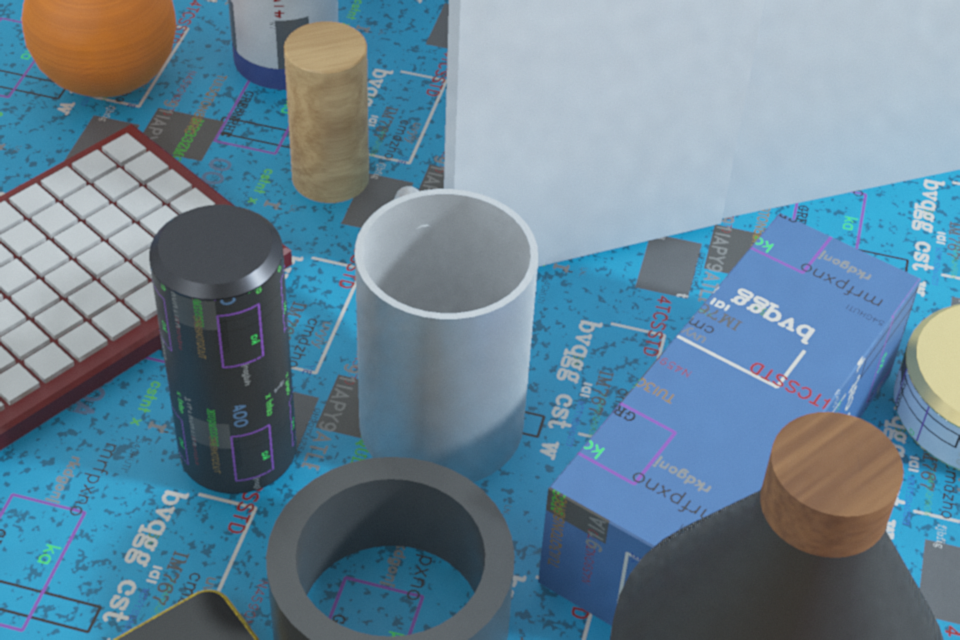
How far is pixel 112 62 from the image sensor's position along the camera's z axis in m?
0.894

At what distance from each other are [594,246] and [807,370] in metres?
0.167

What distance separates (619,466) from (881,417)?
0.571ft

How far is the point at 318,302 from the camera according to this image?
0.840 m

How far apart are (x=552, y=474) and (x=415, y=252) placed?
119 mm

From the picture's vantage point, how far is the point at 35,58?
0.907 meters

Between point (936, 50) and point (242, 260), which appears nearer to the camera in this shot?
point (242, 260)

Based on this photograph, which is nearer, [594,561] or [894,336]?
[594,561]

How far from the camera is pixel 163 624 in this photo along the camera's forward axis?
0.703 m

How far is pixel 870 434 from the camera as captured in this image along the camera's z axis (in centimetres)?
39.3

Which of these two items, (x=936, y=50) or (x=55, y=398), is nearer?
(x=55, y=398)

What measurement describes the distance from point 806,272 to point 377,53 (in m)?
0.318

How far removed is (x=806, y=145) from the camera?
870 mm

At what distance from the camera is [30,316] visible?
0.807m

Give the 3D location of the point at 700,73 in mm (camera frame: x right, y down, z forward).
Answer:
(103, -116, 799)

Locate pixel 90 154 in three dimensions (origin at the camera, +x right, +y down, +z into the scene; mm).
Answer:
(-202, -86, 882)

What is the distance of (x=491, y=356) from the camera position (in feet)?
2.325
